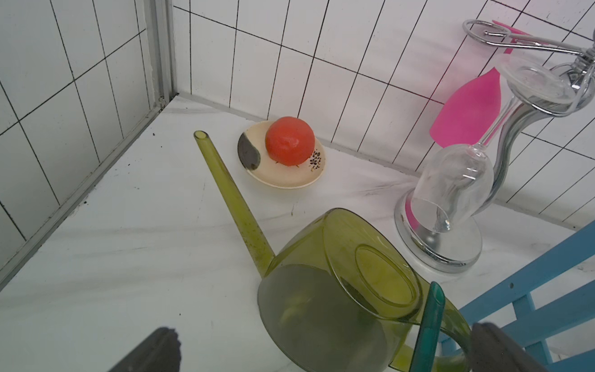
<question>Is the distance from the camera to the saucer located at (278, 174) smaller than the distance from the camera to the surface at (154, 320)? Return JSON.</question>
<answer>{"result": false}</answer>
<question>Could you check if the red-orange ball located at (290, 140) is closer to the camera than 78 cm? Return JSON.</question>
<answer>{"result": true}</answer>
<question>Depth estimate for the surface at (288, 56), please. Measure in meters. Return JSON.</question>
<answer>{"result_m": 0.511}</answer>
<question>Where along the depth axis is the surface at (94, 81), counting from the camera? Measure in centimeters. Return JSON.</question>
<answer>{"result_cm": 42.6}</answer>
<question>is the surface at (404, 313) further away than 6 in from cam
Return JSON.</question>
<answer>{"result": true}</answer>
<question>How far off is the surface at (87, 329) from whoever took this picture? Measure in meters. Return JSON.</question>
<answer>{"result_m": 0.318}</answer>
